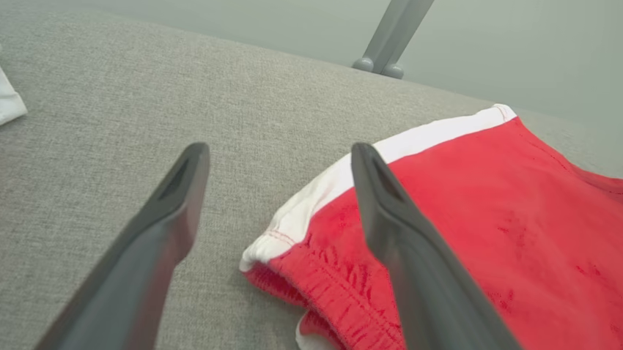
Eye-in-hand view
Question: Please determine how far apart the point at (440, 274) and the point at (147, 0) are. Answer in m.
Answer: 0.630

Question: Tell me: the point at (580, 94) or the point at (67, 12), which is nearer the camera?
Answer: point at (67, 12)

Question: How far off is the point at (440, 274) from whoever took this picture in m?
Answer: 0.072

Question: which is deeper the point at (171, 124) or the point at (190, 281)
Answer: point at (171, 124)

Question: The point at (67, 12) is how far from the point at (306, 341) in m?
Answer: 0.309

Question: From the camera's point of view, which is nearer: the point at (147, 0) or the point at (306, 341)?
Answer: point at (306, 341)

